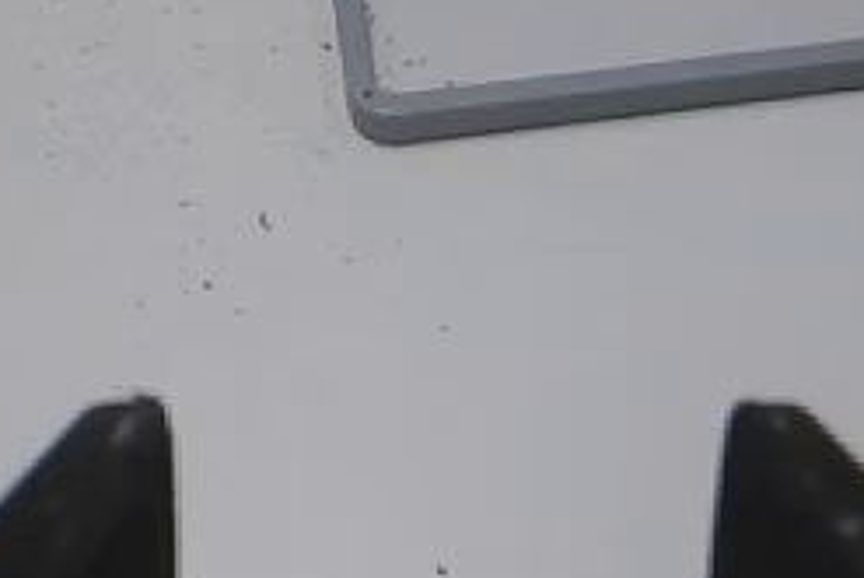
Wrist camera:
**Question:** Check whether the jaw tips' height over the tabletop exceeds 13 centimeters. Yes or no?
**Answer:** Yes

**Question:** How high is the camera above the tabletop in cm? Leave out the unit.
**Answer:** 33.8

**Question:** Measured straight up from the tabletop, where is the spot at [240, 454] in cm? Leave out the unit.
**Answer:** 0.0

